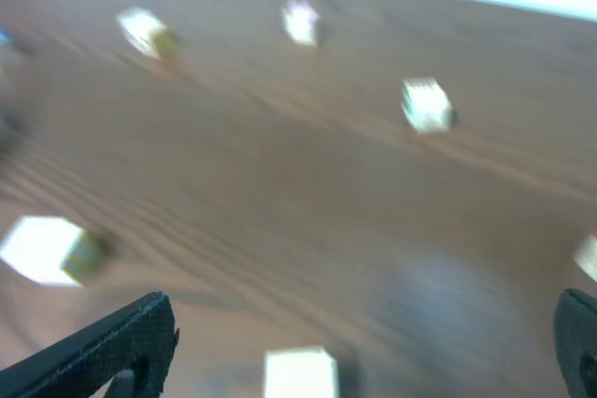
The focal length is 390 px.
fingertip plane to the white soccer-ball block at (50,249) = 0.127 m
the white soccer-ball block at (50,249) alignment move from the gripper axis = 0.192 m left, 0.068 m down
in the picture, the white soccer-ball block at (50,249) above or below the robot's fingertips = above
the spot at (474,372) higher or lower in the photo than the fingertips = lower
